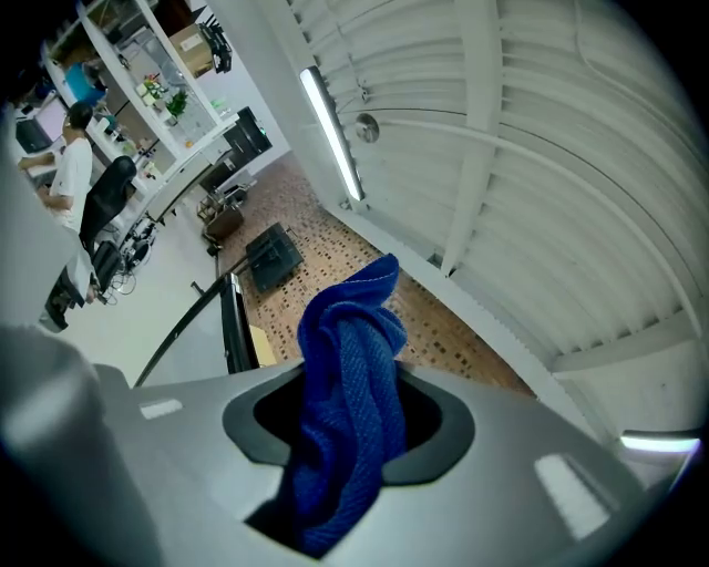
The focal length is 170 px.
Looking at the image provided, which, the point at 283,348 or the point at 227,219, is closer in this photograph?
the point at 283,348

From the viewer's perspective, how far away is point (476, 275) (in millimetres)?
1397

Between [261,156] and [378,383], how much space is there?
660.9cm

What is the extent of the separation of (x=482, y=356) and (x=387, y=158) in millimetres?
1916

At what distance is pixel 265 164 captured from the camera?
460.6 cm

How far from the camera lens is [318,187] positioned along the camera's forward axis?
7.611 feet

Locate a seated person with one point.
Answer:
(78, 166)

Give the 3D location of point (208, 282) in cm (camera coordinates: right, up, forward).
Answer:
(-247.4, -1.6, 249.4)

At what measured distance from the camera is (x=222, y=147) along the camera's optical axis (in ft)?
6.04

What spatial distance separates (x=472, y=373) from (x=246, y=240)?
3947mm

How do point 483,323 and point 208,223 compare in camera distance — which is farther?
point 208,223

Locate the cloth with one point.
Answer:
(356, 320)

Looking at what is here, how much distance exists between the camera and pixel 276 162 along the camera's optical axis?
491.1 centimetres

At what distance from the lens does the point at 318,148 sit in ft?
6.19

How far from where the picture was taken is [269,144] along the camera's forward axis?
4.34 meters

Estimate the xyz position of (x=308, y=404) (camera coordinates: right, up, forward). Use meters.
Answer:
(-0.021, -0.065, 0.076)

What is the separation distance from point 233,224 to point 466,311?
464.9cm

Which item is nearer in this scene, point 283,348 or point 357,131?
point 357,131

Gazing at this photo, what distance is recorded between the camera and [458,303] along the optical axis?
1.38 meters
